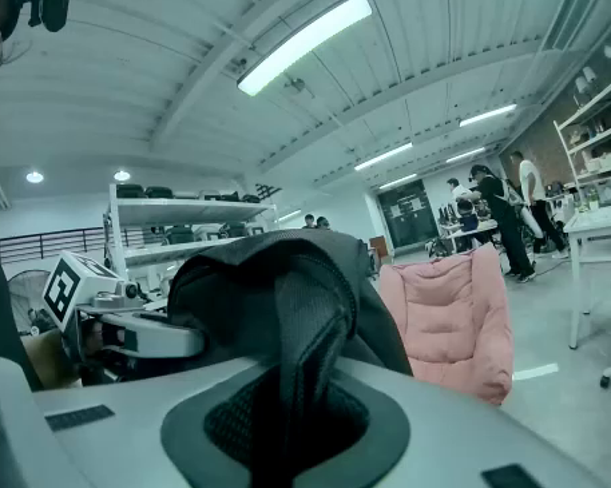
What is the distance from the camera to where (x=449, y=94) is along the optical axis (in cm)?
262.5

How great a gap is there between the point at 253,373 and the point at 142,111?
8.819ft

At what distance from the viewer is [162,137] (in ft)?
5.97

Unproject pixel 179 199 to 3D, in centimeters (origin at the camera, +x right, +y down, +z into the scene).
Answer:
(-126.9, -46.1, 181.0)

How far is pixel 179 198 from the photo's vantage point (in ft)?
6.50

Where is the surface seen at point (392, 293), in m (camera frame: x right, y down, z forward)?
(0.495, 0.277, 1.083)

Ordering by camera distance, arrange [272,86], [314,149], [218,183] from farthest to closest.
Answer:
1. [314,149]
2. [218,183]
3. [272,86]

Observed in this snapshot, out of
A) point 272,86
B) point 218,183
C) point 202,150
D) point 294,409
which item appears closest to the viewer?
point 294,409

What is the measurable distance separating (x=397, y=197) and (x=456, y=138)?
2.33 m

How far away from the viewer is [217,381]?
66mm

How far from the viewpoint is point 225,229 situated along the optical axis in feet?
7.81

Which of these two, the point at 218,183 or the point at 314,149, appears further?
the point at 314,149

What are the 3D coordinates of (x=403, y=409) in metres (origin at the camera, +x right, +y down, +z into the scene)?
(0.035, 0.056, 0.054)

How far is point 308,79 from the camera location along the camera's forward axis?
6.634 ft

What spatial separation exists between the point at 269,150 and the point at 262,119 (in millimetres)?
827

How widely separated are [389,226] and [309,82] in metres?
4.82

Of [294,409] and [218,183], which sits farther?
[218,183]

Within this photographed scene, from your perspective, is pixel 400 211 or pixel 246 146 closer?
pixel 246 146

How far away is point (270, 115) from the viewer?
2472 millimetres

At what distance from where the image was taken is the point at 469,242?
278.6 cm

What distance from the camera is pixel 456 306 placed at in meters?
0.87

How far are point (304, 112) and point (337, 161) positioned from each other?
1.93 meters

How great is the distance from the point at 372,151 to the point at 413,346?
4412mm
